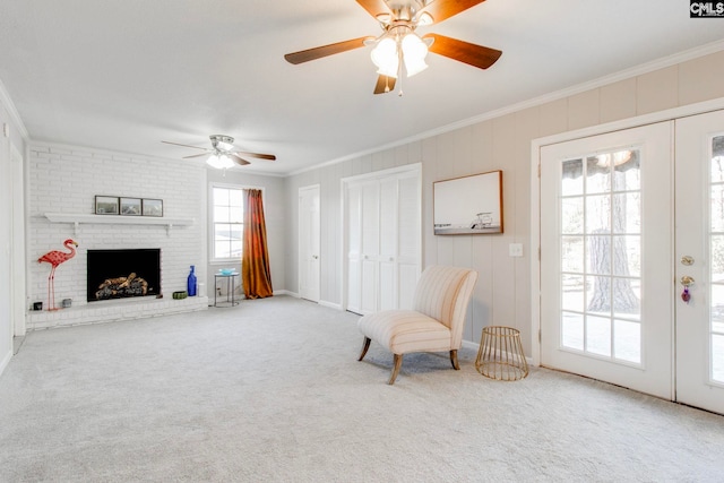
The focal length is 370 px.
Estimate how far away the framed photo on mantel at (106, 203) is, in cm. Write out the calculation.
Endpoints: (94, 205), (119, 205)
Physical size ≈ 36.9 cm
Size in pixels = 119 - 94 = 25 px
Distance from the camera = focal length × physical size / size in pixels = 370 × 36.9 / 25 = 546.1 cm
